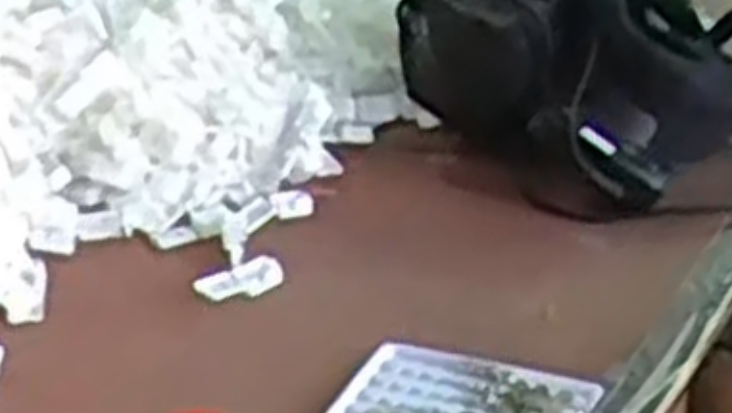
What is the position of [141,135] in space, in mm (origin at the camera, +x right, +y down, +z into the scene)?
(-156, -49, 1013)

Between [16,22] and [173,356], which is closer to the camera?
[173,356]

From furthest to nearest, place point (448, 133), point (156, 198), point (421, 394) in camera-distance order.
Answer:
point (448, 133), point (156, 198), point (421, 394)

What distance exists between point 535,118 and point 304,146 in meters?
0.17

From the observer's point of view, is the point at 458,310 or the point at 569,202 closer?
the point at 458,310

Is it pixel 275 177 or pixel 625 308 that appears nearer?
pixel 625 308

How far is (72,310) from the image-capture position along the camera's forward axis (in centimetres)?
87.7

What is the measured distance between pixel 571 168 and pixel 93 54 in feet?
1.17

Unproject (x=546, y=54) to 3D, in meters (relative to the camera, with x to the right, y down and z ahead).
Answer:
(0.132, -0.111, 1.035)

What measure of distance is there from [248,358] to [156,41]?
325 mm

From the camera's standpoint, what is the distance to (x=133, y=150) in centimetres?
100.0

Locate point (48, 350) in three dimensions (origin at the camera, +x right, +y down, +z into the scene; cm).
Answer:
(-18.2, 8.3, 83.4)

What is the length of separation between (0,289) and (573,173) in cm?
39.5

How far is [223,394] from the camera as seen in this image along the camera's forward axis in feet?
2.68

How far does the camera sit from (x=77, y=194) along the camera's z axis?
3.205ft

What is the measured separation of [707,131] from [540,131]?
0.702 ft

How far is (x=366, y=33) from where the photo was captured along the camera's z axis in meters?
1.19

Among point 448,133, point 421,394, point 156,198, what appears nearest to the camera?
point 421,394

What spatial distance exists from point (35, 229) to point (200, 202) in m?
0.11

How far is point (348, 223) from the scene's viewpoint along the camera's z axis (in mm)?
954

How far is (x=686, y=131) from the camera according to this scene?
114.9 cm

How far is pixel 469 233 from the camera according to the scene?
0.95m

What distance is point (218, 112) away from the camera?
102.9 cm
